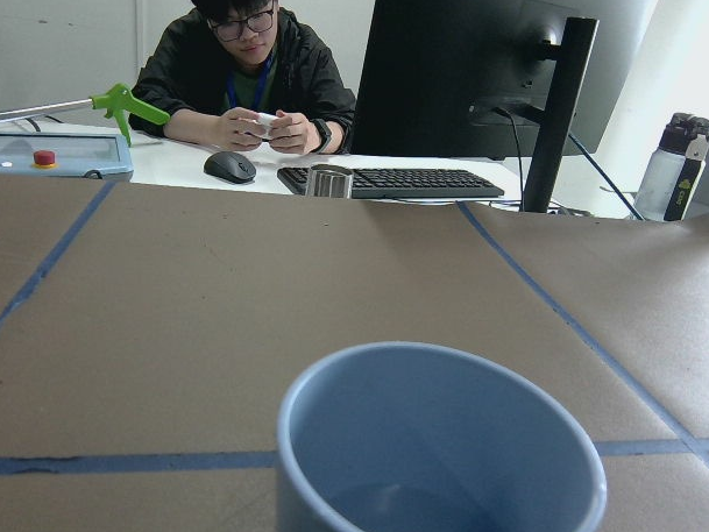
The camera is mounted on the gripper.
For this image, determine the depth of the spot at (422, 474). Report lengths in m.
0.18 m

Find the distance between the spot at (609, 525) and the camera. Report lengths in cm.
25 cm

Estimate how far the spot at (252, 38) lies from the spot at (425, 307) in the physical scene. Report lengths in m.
1.02 m

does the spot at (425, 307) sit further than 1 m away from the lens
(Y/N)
N

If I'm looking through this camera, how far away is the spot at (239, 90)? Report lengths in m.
1.36 m

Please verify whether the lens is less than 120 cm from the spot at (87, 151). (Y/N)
Y

